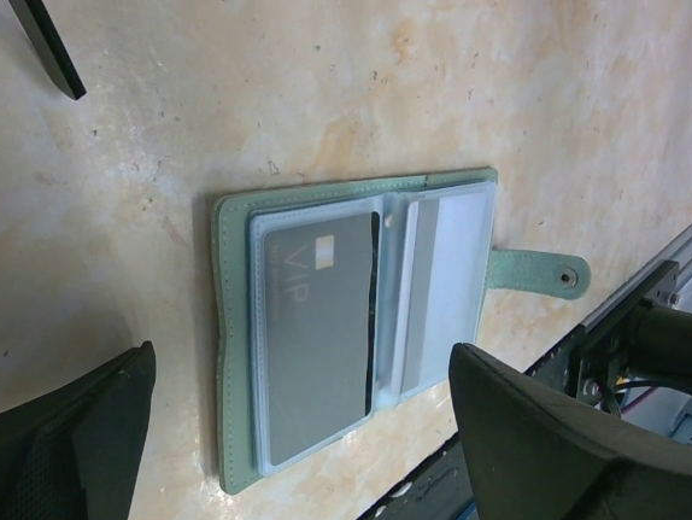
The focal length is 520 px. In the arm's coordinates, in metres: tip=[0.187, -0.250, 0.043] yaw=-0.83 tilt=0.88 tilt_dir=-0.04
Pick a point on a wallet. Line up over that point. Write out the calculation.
Wallet: at (357, 262)
Where the gripper would land: (252, 334)
Gap right in the image ≈ 0.045 m
Gap up in the image ≈ 0.017 m
Image right, in the arm's axes = (cos(yaw), sin(yaw)) = (cos(-0.83), sin(-0.83)) = (0.675, -0.738)
Image up, in the arm's axes = (-sin(yaw), cos(yaw)) = (0.738, 0.675)
Move = gap right × image right + gap up × image up = 0.045 × (0.675, -0.738) + 0.017 × (0.738, 0.675) = (0.043, -0.022) m
Target = tip + move = (0.187, -0.250) + (0.043, -0.022) = (0.230, -0.272) m
Length of the move = √(0.043² + (-0.022)²) = 0.048 m
Lined up to begin with (within 0.02 m)? 0.048 ≥ 0.02, so no
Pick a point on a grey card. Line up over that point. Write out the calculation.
Grey card: at (318, 256)
Where the gripper would land: (252, 334)
Gap right in the image ≈ 0.027 m
Gap up in the image ≈ 0.022 m
Image right, in the arm's axes = (cos(yaw), sin(yaw)) = (cos(-0.83), sin(-0.83)) = (0.675, -0.738)
Image up, in the arm's axes = (-sin(yaw), cos(yaw)) = (0.738, 0.675)
Move = gap right × image right + gap up × image up = 0.027 × (0.675, -0.738) + 0.022 × (0.738, 0.675) = (0.034, -0.005) m
Target = tip + move = (0.187, -0.250) + (0.034, -0.005) = (0.221, -0.255) m
Length of the move = √(0.034² + (-0.005)²) = 0.034 m
Lined up to begin with (within 0.02 m)? 0.034 ≥ 0.02, so no
